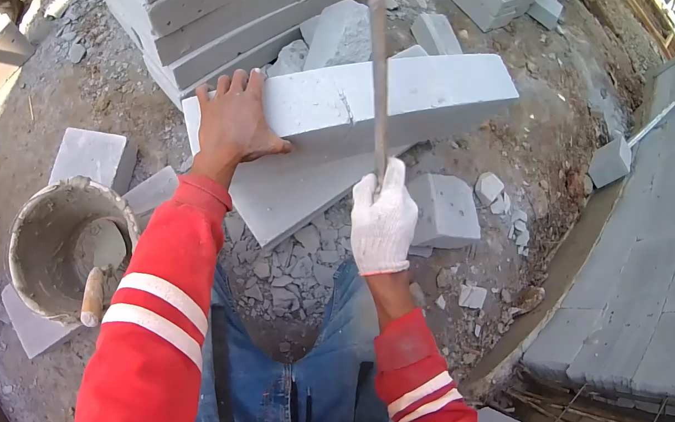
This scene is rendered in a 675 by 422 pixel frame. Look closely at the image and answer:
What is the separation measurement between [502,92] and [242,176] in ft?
1.72

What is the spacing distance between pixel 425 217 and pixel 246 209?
41.4 centimetres

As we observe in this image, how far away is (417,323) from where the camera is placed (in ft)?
1.32

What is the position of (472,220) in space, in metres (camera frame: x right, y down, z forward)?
(0.363, 0.023, 0.860)

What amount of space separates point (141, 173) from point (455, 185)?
827mm

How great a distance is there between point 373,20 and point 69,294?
2.423 feet

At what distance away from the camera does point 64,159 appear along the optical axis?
64.8cm

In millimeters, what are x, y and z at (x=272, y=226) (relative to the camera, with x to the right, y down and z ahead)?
(-125, 29, 645)

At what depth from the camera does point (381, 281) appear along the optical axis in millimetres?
418

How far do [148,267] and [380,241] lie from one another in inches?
10.47

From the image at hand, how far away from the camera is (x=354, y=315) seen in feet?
1.93

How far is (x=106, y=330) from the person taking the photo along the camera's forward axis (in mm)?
213

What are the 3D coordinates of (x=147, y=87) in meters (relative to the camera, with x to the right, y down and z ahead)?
(-0.539, -0.369, 0.834)

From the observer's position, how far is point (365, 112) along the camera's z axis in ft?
1.64

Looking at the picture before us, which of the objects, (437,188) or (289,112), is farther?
(437,188)

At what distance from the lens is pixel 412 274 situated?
91.1 centimetres

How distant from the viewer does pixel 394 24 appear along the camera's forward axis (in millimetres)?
1093

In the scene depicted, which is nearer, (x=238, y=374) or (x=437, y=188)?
(x=238, y=374)

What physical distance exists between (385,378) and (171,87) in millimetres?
778

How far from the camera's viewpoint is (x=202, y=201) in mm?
323
